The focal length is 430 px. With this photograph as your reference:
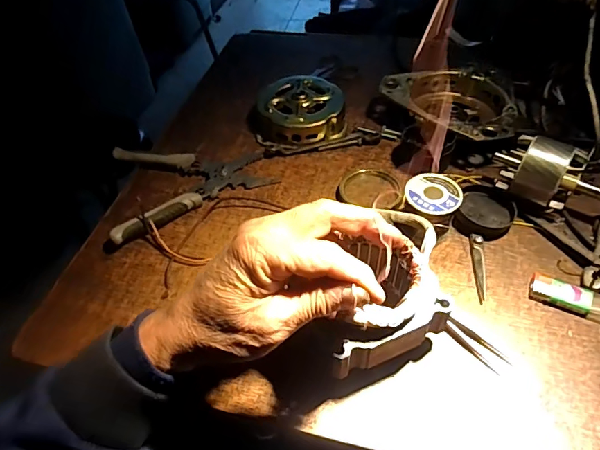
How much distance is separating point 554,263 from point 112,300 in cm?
41.6

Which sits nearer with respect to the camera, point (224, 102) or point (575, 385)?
point (575, 385)

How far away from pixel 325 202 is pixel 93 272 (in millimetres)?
270

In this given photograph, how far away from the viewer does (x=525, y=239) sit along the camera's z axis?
430 mm

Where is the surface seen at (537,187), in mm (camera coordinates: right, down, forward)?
(231, -37, 421)

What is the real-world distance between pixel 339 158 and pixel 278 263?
30.0 cm

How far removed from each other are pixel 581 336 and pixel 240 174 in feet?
1.205

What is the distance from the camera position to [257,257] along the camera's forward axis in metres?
0.243

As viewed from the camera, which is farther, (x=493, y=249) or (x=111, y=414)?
(x=493, y=249)

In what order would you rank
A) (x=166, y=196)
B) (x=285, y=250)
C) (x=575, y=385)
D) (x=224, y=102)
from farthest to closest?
(x=224, y=102) → (x=166, y=196) → (x=575, y=385) → (x=285, y=250)

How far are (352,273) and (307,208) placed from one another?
0.168ft

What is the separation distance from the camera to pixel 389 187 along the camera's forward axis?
482mm

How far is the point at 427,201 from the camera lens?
0.403 metres

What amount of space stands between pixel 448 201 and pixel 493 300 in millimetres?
97

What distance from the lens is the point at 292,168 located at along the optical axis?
512mm

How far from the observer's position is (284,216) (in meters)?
0.277

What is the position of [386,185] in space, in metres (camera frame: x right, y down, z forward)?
(0.097, -0.044, 0.482)

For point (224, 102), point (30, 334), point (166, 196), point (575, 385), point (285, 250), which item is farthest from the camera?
point (224, 102)

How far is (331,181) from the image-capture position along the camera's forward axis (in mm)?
496

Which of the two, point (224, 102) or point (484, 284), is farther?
point (224, 102)

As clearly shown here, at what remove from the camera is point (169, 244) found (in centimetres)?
44.5

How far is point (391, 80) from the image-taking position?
1.798ft

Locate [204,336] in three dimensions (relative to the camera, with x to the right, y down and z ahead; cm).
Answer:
(-5.5, 6.4, 25.0)
